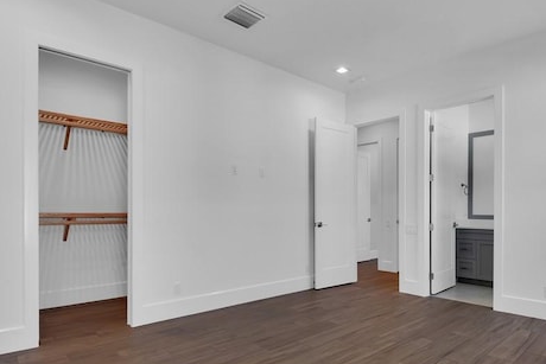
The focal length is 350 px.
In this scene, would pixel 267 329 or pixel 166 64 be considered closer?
pixel 267 329

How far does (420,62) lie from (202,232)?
3307 mm

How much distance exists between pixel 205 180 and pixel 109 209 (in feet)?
4.88

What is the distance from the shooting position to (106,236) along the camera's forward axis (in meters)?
4.48

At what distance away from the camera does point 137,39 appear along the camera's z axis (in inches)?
141

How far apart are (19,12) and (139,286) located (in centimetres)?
244

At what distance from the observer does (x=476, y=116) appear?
530 centimetres

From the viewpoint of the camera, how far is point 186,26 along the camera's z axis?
375 cm

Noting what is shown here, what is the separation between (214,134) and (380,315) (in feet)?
8.67

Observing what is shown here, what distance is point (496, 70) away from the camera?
385 cm

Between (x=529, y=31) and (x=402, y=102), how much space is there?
59.9 inches

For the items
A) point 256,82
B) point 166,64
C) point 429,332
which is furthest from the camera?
point 256,82

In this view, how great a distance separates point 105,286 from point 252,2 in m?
3.59

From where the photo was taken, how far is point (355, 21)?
349 centimetres

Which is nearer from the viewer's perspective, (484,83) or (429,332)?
(429,332)

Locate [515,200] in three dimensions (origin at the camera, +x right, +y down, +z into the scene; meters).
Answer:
(2.56, 0.20, 3.58)

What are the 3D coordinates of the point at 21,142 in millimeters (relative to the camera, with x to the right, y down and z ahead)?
(-1967, -295, 2953)

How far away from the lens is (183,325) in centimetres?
331

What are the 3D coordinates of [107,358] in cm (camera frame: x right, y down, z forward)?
(-121, 131, 259)

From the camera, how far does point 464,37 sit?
3715 millimetres

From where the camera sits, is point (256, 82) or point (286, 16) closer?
point (286, 16)

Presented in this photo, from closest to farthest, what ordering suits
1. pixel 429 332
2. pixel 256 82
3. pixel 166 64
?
pixel 429 332
pixel 166 64
pixel 256 82

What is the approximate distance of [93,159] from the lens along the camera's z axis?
14.7 ft
